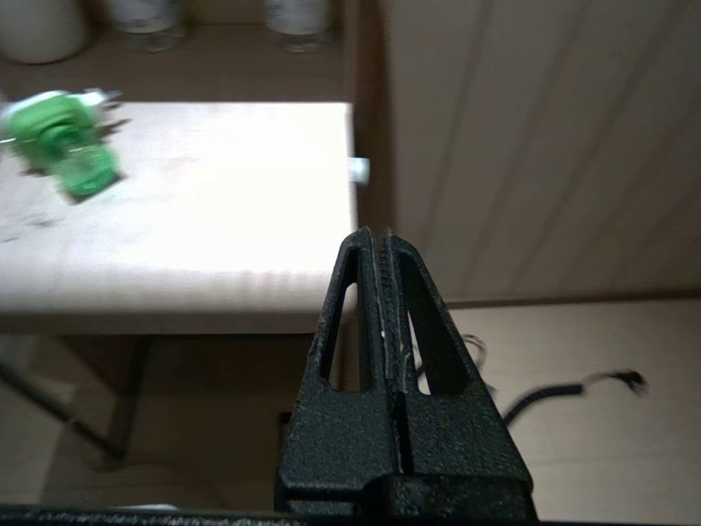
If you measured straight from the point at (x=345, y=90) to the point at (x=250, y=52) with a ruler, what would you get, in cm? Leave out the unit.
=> 12
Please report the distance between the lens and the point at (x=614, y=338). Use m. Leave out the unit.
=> 1.22
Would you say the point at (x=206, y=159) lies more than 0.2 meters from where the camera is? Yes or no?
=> Yes.
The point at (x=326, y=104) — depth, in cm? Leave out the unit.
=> 46
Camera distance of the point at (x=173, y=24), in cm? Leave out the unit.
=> 48
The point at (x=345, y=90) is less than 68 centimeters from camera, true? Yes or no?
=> Yes.
